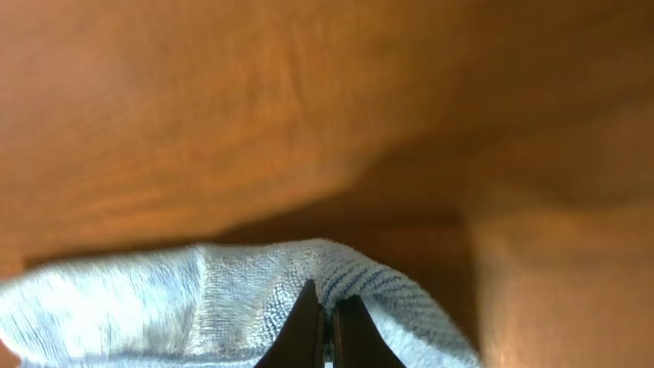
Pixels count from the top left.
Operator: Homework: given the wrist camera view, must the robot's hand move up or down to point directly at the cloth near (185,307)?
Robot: Down, toward the cloth near (185,307).
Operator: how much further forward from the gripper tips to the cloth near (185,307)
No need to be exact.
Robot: Roughly 6cm.
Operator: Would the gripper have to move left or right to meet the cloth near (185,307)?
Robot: For the cloth near (185,307), it's left.
